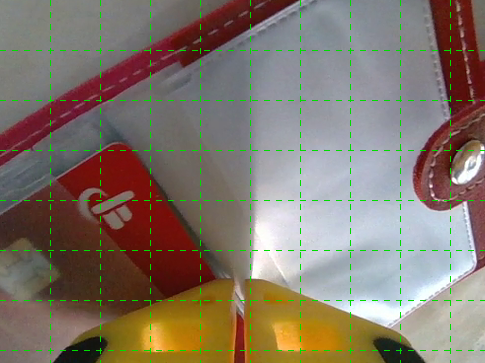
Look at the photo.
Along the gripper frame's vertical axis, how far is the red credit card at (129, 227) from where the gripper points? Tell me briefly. Estimate: 2 cm up.
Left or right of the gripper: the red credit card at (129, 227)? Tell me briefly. Hmm, left.
